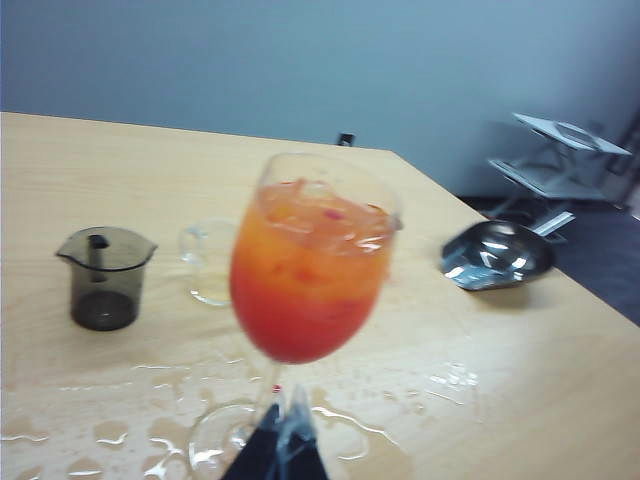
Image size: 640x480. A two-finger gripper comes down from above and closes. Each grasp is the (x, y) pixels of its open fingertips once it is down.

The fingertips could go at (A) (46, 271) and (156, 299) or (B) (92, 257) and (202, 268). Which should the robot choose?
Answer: A

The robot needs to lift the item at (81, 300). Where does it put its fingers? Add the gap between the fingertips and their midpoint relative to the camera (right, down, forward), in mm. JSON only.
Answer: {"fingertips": [[39, 276], [167, 281]], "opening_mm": 89, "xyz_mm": [-172, 30, 354]}

